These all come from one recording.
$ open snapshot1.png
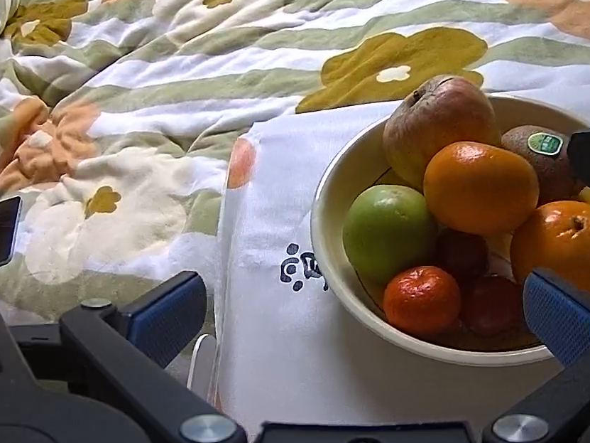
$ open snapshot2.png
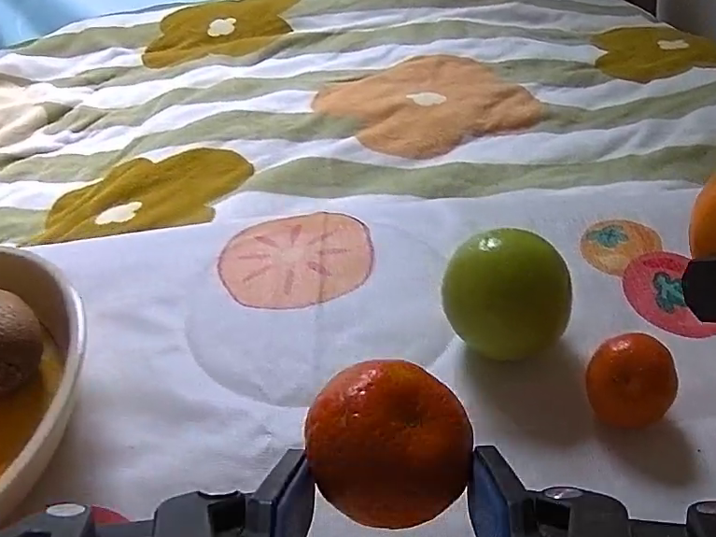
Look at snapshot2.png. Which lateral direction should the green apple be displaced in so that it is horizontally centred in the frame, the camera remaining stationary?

left

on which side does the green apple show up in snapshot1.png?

right

